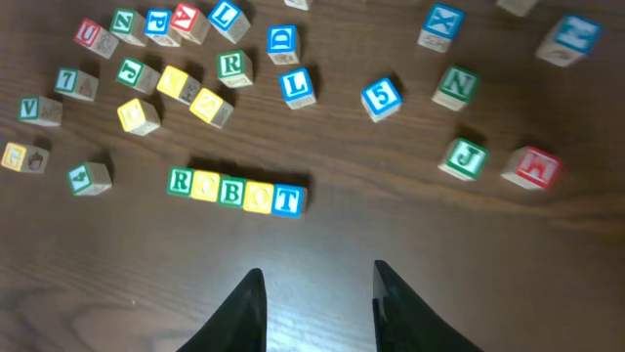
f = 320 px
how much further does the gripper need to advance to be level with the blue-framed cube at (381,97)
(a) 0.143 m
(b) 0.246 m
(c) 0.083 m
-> (b) 0.246 m
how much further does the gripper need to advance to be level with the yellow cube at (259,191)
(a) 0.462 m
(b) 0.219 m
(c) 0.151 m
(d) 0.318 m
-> (b) 0.219 m
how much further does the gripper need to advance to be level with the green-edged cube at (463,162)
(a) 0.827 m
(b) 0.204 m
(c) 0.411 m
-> (b) 0.204 m
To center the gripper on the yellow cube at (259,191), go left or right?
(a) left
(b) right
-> (a) left
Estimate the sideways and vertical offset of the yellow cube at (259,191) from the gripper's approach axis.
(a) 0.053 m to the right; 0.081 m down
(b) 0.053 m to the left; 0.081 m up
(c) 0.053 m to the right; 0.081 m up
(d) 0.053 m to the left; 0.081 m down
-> (d) 0.053 m to the left; 0.081 m down
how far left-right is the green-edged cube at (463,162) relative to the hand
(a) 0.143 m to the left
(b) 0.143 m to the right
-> (b) 0.143 m to the right
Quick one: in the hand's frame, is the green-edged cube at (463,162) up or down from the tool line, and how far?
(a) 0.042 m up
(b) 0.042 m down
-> (b) 0.042 m down
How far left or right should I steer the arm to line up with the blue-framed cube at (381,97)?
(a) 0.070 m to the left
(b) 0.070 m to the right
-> (b) 0.070 m to the right
